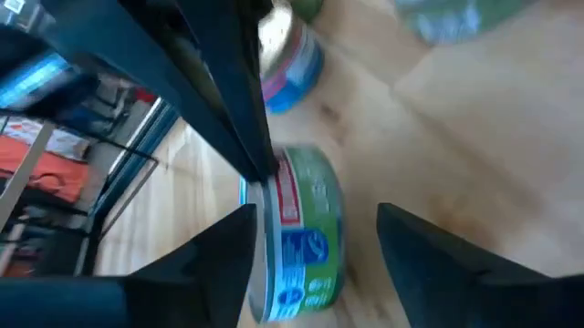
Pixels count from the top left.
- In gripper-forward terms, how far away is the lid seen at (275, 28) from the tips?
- approximately 169mm
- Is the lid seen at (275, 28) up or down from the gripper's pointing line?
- up
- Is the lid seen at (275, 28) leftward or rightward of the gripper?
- left
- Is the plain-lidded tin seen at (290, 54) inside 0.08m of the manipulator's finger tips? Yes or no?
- no
